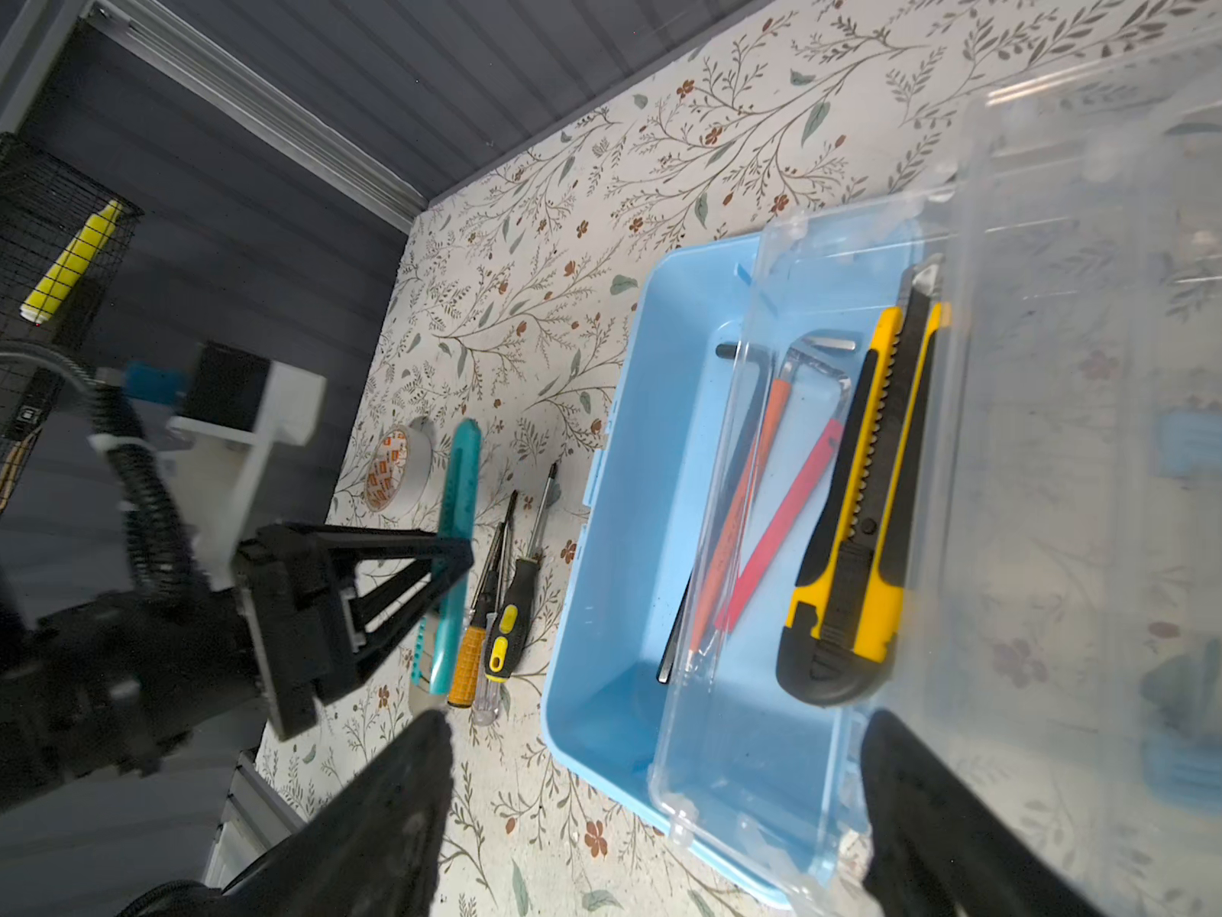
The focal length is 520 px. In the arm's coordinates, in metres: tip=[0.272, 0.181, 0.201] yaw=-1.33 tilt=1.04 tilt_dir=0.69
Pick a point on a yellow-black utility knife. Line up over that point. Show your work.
Yellow-black utility knife: pixel (843, 619)
Where the gripper would land: (832, 719)
Offset right in the image ≈ 0.009 m
Offset up in the image ≈ 0.029 m
Image right, in the arm's axes = (cos(yaw), sin(yaw)) = (cos(-1.33), sin(-1.33)) = (0.238, -0.971)
Image up, in the arm's axes = (-sin(yaw), cos(yaw)) = (0.971, 0.238)
Move = offset right × image right + offset up × image up = 0.009 × (0.238, -0.971) + 0.029 × (0.971, 0.238) = (0.030, -0.002) m
Goal = tip + move = (0.272, 0.181) + (0.030, -0.002) = (0.302, 0.179) m
Distance to move = √(0.030² + (-0.002)²) = 0.030 m
Already lined up (within 0.02 m)? 0.030 ≥ 0.02, so no
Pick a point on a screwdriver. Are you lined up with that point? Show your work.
Screwdriver: pixel (517, 609)
Where the gripper would land: (832, 719)
Offset right in the image ≈ -0.252 m
Offset up in the image ≈ 0.063 m
Image right, in the arm's axes = (cos(yaw), sin(yaw)) = (cos(-1.33), sin(-1.33)) = (0.238, -0.971)
Image up, in the arm's axes = (-sin(yaw), cos(yaw)) = (0.971, 0.238)
Move = offset right × image right + offset up × image up = -0.252 × (0.238, -0.971) + 0.063 × (0.971, 0.238) = (0.001, 0.260) m
Goal = tip + move = (0.272, 0.181) + (0.001, 0.260) = (0.273, 0.441) m
Distance to move = √(0.001² + 0.260²) = 0.260 m
Lined up (within 0.02 m)? 0.260 ≥ 0.02, so no
